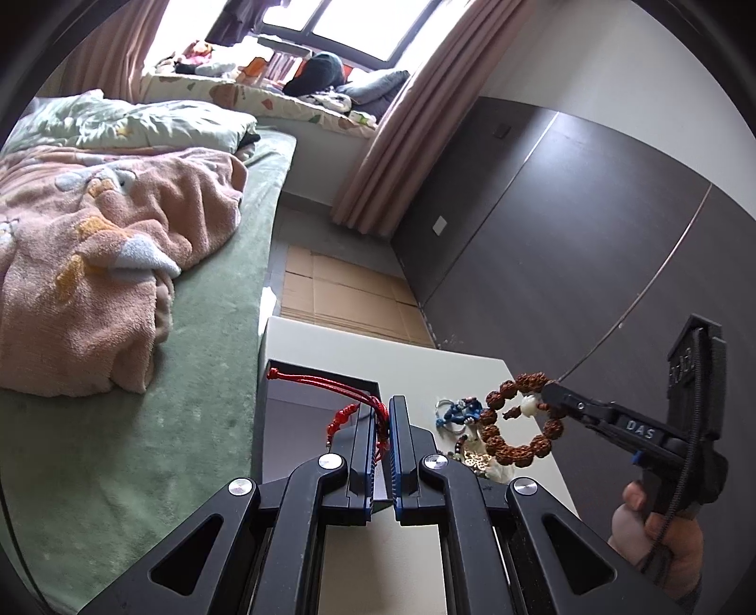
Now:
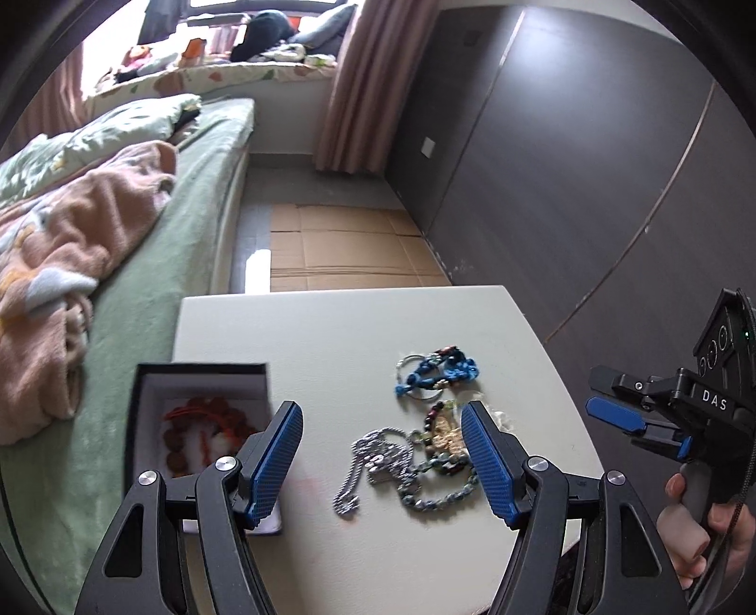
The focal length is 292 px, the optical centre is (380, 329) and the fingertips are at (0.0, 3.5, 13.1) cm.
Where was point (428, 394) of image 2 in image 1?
[457, 428]
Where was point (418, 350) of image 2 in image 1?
[448, 397]
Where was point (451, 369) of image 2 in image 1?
[472, 413]
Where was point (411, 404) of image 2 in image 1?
[445, 434]
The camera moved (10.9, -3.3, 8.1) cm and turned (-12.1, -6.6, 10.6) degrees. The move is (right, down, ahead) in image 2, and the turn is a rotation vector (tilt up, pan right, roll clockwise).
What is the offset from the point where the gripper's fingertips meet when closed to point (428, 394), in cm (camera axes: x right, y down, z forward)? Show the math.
Match in image 1: (457, 428)
Lens distortion: too large to triangulate
Estimated depth ≈ 27.8 cm
Right of the camera ≈ 4.7 cm
Down from the camera ≈ 6.4 cm
Offset = (right, down, depth) − fingertips = (4.7, 6.4, 27.8) − (0.0, 3.5, 13.1) = (4.7, 2.9, 14.7) cm
Would the fingertips close on that exact spot? no
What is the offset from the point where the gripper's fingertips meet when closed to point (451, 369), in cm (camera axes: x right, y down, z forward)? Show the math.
Match in image 1: (472, 413)
Lens distortion: too large to triangulate
Estimated depth ≈ 29.1 cm
Right of the camera ≈ 7.3 cm
Down from the camera ≈ 4.1 cm
Offset = (right, down, depth) − fingertips = (7.3, 4.1, 29.1) − (0.0, 3.5, 13.1) = (7.3, 0.6, 16.0) cm
Would the fingertips close on that exact spot? no
